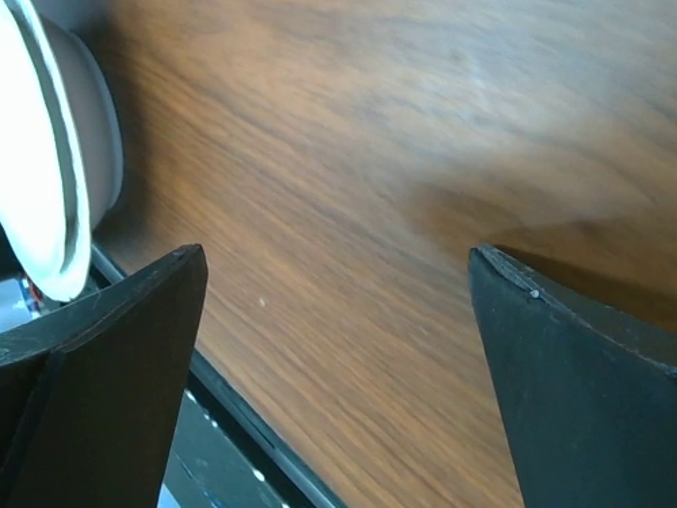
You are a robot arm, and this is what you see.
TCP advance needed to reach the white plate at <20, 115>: 14.0 cm.
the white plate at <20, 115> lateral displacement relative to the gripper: Left: 17.8 cm.
